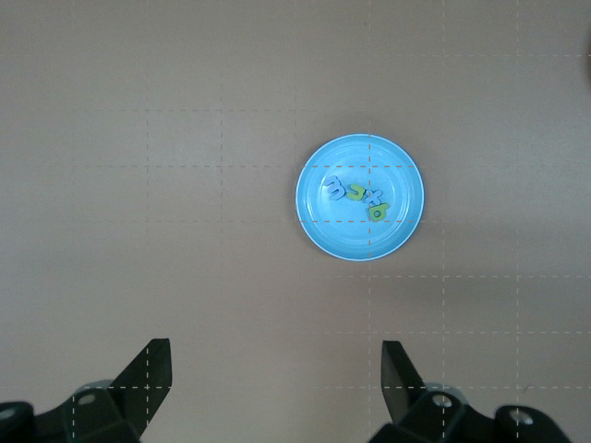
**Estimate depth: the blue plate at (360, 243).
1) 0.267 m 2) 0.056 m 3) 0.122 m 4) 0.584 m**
4)

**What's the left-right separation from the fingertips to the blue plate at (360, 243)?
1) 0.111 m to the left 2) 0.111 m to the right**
2)

